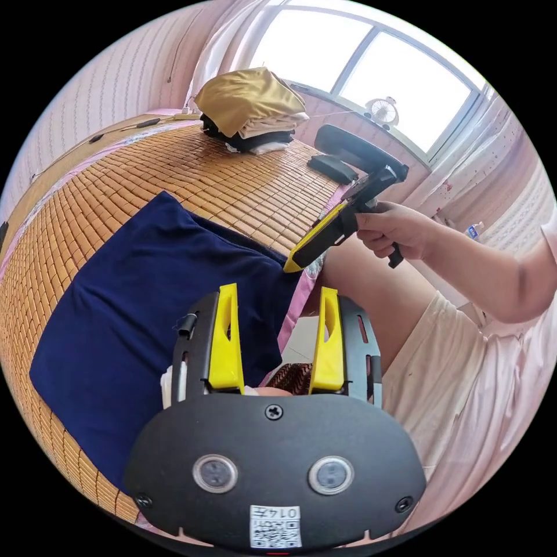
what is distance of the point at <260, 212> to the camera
0.363 meters.
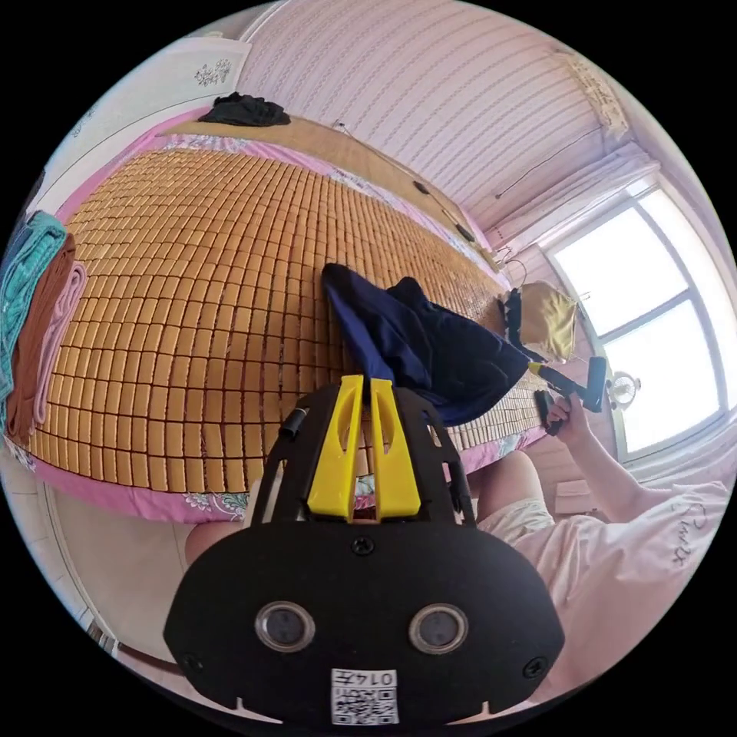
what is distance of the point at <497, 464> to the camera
0.638 meters.
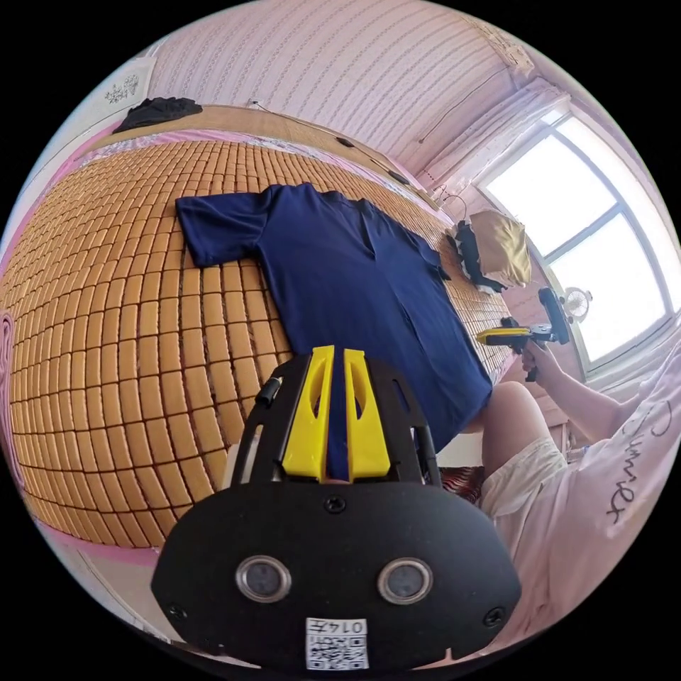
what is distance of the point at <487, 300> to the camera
0.840 meters.
